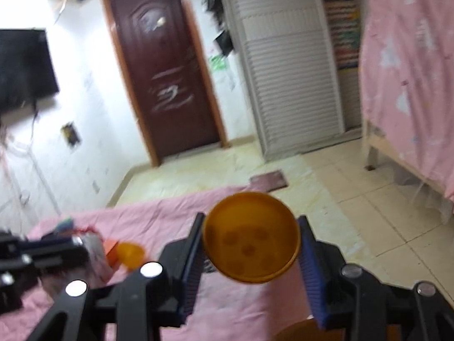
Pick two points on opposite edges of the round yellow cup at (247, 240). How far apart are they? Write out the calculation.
True size: about 4.1 cm
Opposite edges: (214, 265), (290, 209)
Size in the image = sqrt((290 - 214)^2 + (265 - 209)^2) = 94 px
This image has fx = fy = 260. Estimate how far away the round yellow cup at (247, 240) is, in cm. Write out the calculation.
Depth = focal length * true size / size in the image = 260 * 4.1 / 94 = 11.3 cm
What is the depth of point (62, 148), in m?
1.551
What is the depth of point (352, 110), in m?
2.208
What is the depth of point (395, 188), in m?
1.467
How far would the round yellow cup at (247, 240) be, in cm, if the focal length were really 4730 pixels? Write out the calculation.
Depth = focal length * true size / size in the image = 4730 * 4.1 / 94 = 206.3 cm
